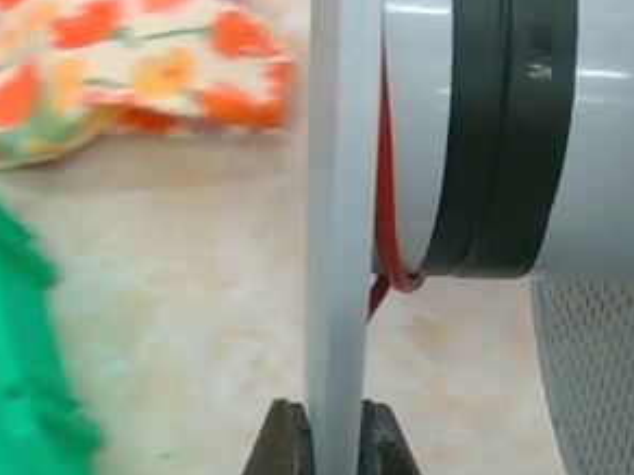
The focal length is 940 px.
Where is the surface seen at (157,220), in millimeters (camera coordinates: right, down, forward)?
(-78, -8, 466)

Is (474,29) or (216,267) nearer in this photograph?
(474,29)

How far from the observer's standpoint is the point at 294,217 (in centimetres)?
44.9

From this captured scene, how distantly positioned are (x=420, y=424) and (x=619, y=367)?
22.9 centimetres

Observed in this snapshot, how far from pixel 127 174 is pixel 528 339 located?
0.717ft

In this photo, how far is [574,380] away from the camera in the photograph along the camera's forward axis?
0.606 ft

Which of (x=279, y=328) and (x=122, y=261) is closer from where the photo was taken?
(x=279, y=328)

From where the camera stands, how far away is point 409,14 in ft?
0.431

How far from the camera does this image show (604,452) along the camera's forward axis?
170mm

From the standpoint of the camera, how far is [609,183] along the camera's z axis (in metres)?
0.136

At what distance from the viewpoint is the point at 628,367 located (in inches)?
6.49

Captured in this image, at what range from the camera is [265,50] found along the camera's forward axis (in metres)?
0.437

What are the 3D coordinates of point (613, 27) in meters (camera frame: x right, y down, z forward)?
(0.041, -0.029, 0.132)

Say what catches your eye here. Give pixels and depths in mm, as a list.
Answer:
- black-banded hub [502, 48]: 132 mm

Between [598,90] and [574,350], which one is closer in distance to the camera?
[598,90]

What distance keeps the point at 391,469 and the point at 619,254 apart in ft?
0.187

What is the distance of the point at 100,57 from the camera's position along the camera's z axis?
44.2 cm

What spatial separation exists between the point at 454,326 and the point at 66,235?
0.661 ft
